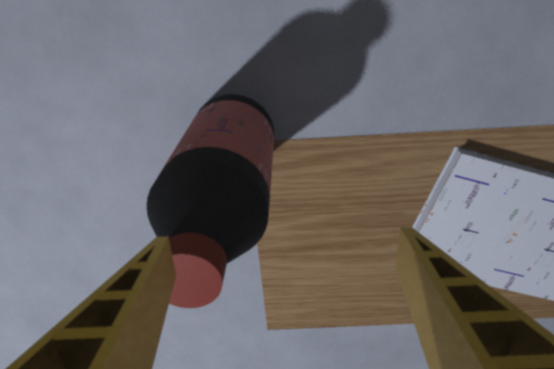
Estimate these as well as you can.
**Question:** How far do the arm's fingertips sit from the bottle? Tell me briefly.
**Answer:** Looks like 70 millimetres.

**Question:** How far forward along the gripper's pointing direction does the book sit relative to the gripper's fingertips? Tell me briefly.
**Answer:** 160 millimetres in the pointing direction.

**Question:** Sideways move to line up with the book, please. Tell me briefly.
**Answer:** Maybe 206 millimetres to the right.

